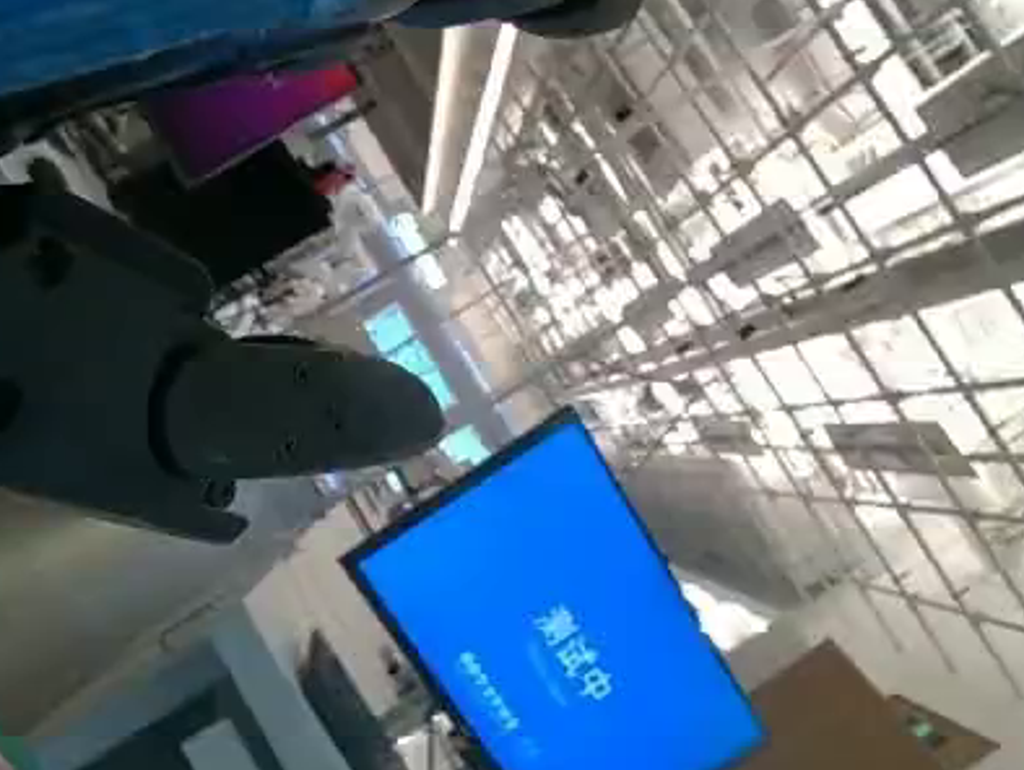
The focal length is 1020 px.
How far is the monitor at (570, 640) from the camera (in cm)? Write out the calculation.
True size ≈ 29.4 cm
Edge pixels: (459, 720), (671, 570)
Apparent size = √((671 - 459)² + (720 - 570)²) = 260 px
Depth = focal length · true size / apparent size = 1020 · 29.4 / 260 = 115.3 cm
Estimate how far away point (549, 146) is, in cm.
623.0
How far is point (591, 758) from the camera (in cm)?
114.9
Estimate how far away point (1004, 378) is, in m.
4.07
